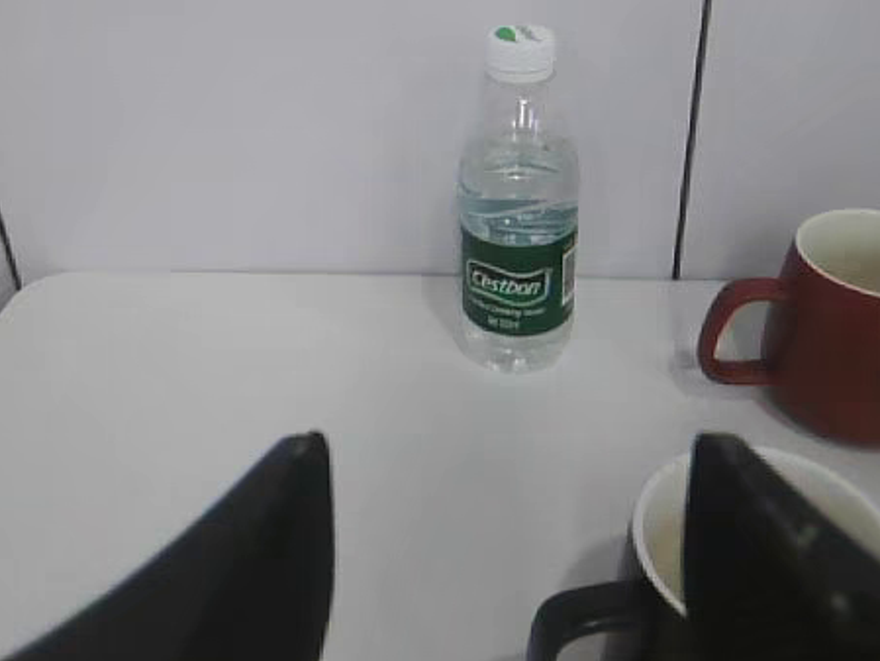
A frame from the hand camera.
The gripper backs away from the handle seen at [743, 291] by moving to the left.
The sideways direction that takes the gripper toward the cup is right.
